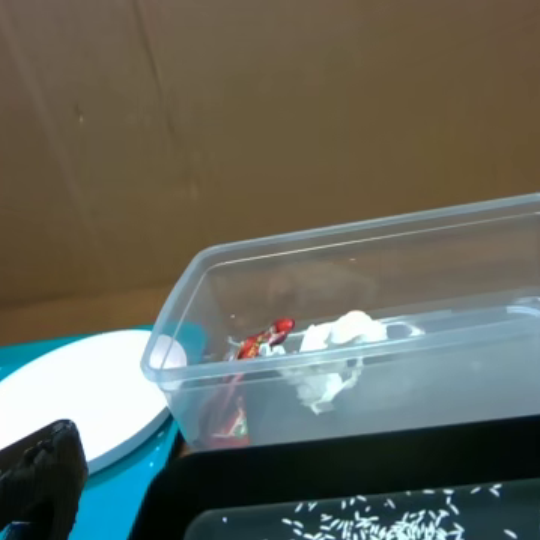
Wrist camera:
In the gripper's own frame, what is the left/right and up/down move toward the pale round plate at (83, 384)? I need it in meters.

0.217m to the left / 0.213m down

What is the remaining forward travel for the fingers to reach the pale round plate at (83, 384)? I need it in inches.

approximately 11.5in

